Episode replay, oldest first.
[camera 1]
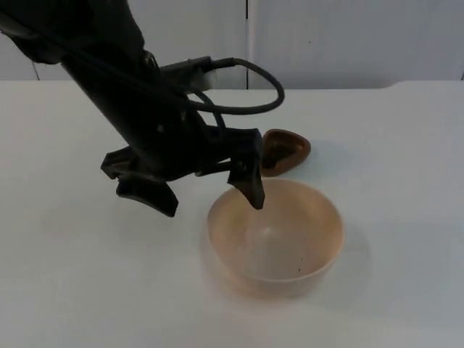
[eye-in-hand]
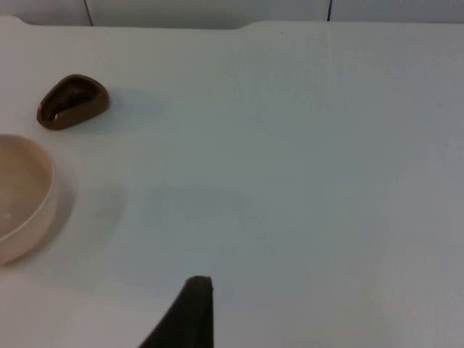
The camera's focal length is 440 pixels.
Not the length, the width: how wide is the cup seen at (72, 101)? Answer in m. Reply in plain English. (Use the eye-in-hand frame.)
Maybe 0.061 m.
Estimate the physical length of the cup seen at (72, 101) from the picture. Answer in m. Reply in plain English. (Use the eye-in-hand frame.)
close to 0.091 m
